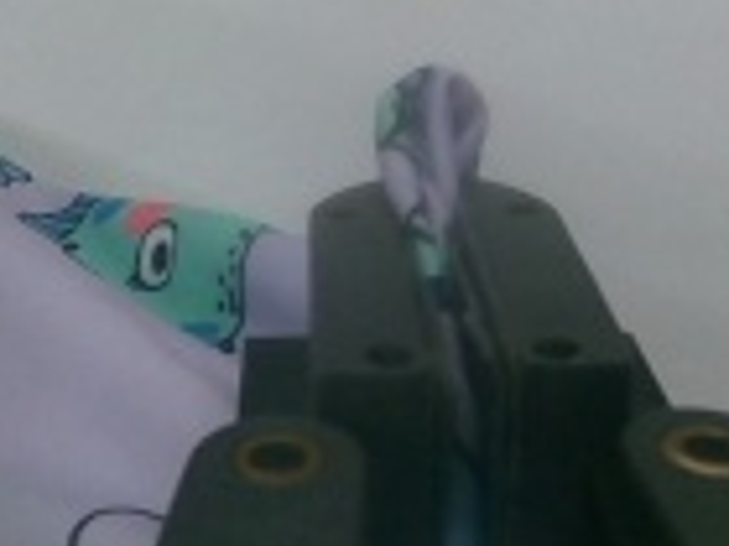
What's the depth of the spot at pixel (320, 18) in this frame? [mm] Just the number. 236
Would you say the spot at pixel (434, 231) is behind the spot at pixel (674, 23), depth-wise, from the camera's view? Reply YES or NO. NO
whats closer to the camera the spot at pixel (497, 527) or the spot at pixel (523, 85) spot at pixel (497, 527)
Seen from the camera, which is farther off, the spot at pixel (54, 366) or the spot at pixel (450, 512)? spot at pixel (54, 366)
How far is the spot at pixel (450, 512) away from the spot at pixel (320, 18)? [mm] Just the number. 168
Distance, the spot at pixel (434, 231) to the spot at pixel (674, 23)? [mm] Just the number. 141
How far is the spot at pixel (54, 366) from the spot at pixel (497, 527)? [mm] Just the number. 51
